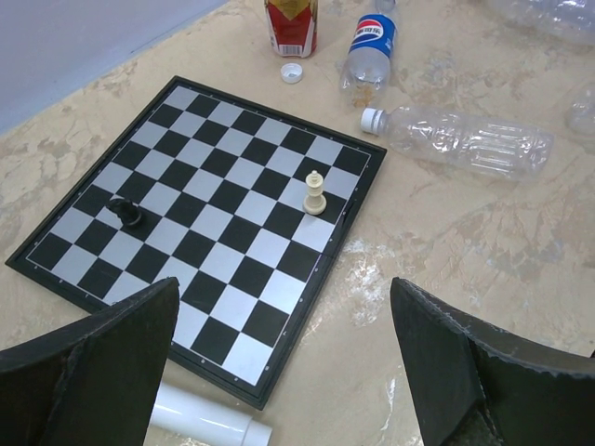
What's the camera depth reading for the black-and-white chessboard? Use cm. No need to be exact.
43

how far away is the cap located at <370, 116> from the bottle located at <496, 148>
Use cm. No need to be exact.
15

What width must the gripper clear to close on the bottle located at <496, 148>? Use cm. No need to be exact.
6

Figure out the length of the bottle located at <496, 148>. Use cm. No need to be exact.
21

